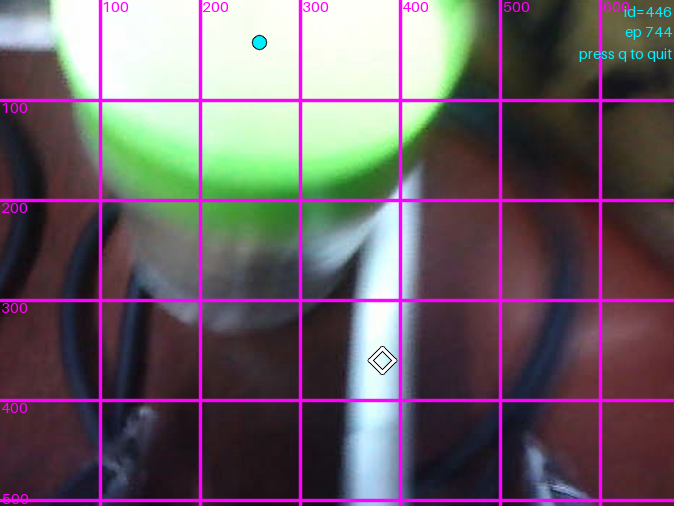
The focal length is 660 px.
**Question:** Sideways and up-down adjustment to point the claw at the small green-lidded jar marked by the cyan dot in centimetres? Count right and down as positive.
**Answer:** [-0.7, -5.8]

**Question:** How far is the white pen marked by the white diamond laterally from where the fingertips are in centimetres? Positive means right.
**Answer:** +0.7

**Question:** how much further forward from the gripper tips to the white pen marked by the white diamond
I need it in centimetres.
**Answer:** 3.3

